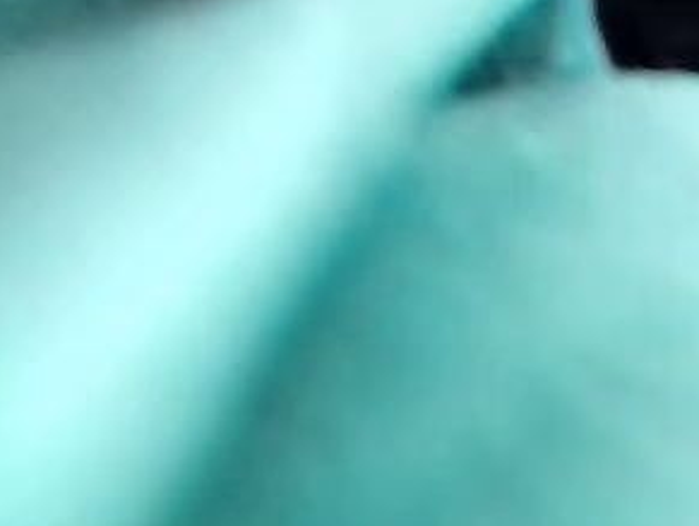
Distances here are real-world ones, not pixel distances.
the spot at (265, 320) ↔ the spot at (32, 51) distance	3.4 centimetres
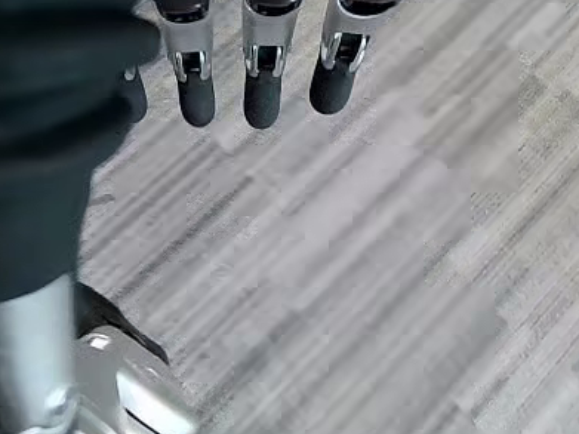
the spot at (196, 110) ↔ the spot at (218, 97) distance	48.2 centimetres
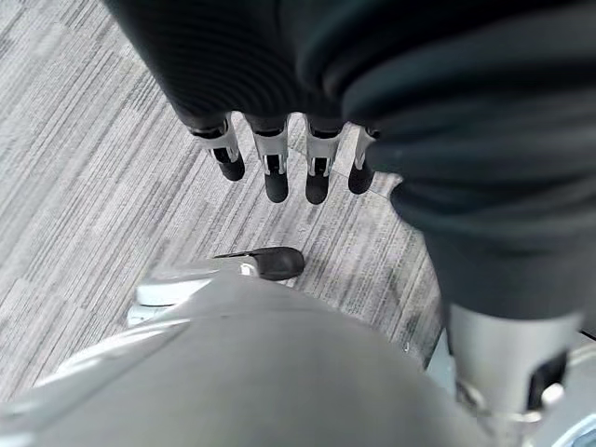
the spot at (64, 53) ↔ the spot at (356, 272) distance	68.6 centimetres
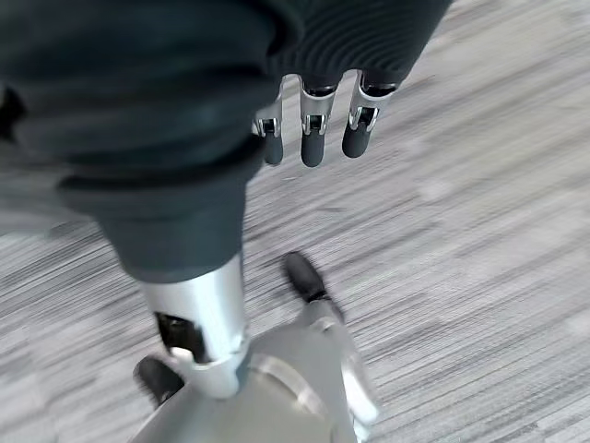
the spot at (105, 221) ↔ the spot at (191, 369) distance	4.6 centimetres
